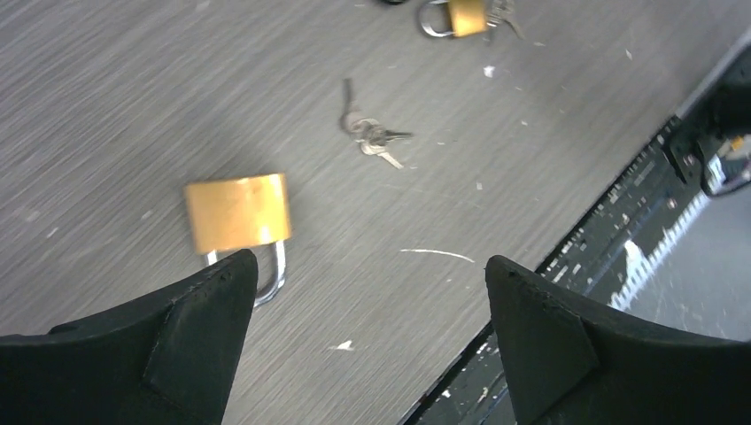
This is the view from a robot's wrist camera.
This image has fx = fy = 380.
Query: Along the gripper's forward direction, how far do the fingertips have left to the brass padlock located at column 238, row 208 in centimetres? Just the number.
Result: 9.6
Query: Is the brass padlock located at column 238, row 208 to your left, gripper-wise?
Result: Yes.
